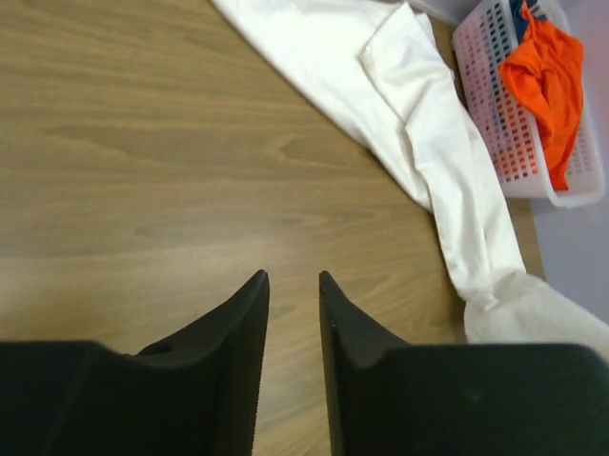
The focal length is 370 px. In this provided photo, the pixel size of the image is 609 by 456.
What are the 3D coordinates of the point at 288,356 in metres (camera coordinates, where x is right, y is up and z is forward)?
(-0.014, -0.115, 0.330)

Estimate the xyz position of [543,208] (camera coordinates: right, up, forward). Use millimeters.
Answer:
(462, 39, 712)

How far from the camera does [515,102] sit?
1.675ft

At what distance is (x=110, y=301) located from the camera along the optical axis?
25.5 centimetres

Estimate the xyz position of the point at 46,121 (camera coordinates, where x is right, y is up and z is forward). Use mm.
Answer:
(-174, 72, 250)

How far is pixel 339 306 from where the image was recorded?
10.5 centimetres

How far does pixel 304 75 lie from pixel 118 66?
0.587 feet

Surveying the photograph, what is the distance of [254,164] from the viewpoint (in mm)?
343

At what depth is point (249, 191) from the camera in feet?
1.099

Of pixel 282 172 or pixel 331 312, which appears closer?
pixel 331 312

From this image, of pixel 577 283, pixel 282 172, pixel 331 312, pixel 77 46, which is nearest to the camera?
pixel 331 312

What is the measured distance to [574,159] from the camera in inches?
26.04

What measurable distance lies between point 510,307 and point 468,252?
0.283ft

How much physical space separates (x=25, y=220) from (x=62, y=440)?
259 mm

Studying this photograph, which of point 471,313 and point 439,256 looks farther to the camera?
point 439,256

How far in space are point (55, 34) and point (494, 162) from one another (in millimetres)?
550

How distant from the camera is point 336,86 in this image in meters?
0.414

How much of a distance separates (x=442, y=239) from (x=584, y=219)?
1.231 feet

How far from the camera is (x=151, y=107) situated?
0.295 meters

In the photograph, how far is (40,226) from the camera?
0.783 ft

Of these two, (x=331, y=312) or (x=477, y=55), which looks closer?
(x=331, y=312)

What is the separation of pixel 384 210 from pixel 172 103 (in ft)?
0.839

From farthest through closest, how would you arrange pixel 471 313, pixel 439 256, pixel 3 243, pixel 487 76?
pixel 487 76
pixel 439 256
pixel 471 313
pixel 3 243
